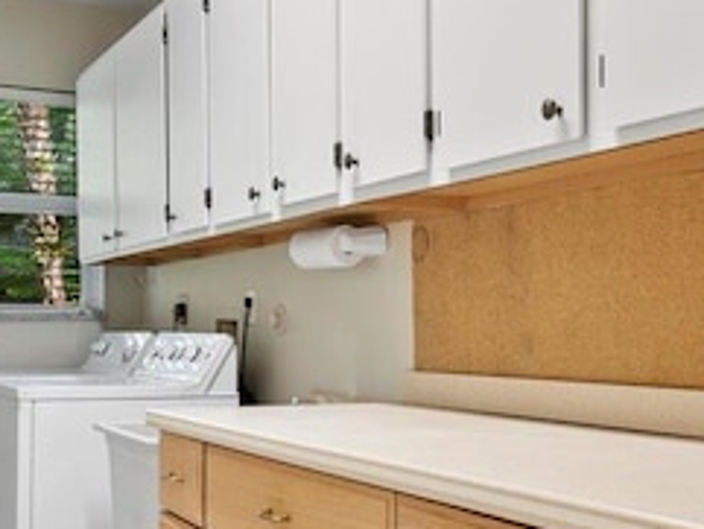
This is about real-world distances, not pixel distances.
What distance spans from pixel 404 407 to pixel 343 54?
79cm

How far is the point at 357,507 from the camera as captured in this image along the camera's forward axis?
1584 millimetres

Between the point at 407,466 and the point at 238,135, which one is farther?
the point at 238,135

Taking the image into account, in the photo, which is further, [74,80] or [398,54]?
[74,80]

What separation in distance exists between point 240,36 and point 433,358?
0.99 meters

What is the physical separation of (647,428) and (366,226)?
41.0 inches

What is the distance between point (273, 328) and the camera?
3.40 meters

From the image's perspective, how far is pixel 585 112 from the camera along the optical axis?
165cm

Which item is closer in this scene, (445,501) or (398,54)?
(445,501)

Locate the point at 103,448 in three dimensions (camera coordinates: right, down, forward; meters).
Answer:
(-0.72, 0.54, 3.21)

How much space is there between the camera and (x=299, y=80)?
2.56 metres

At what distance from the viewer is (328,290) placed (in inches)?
121

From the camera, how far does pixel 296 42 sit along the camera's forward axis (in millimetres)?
2572

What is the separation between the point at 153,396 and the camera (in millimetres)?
3323

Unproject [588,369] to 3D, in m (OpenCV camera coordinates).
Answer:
(0.44, 0.20, 2.06)

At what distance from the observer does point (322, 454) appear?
1.64 meters

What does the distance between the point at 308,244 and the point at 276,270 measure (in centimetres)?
62

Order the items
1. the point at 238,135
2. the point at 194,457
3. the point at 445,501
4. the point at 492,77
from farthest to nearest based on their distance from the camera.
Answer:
the point at 238,135, the point at 194,457, the point at 492,77, the point at 445,501

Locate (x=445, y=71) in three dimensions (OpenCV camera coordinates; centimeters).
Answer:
(17, -34, 200)

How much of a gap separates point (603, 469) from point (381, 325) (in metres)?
1.44

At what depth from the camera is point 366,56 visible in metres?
2.26

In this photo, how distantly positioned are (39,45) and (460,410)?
3.05 meters

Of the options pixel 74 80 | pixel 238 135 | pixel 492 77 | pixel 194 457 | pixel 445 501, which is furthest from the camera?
pixel 74 80
